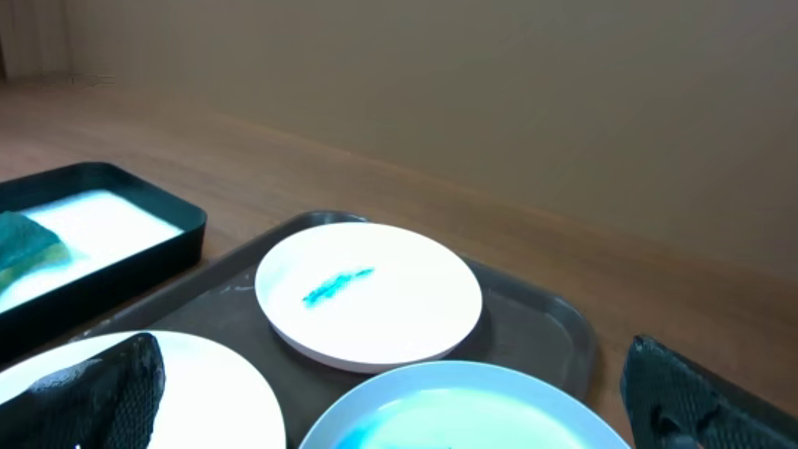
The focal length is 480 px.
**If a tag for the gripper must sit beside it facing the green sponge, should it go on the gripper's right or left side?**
left

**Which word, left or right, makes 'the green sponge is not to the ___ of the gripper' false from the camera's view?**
left

